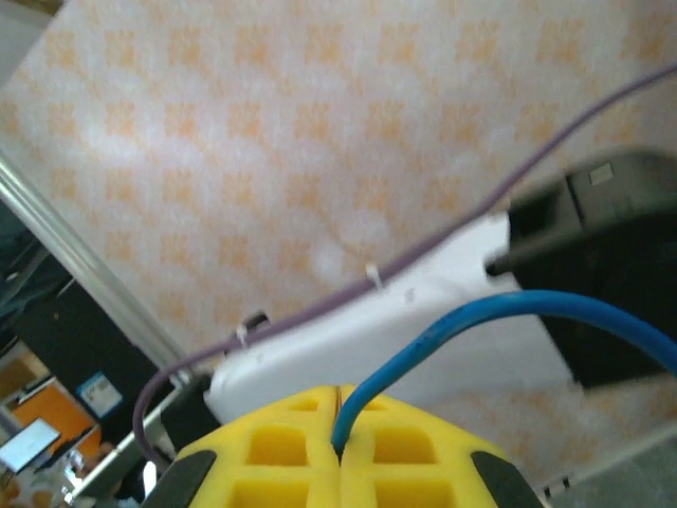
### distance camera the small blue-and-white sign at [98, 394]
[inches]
28.6 in.

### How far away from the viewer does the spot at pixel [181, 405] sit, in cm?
24.1 cm.

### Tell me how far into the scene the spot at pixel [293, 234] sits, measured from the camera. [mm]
590 mm.

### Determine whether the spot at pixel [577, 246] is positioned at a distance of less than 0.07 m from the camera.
No.

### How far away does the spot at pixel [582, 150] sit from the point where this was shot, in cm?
50.9 cm.

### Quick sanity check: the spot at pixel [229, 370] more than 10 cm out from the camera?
Yes.

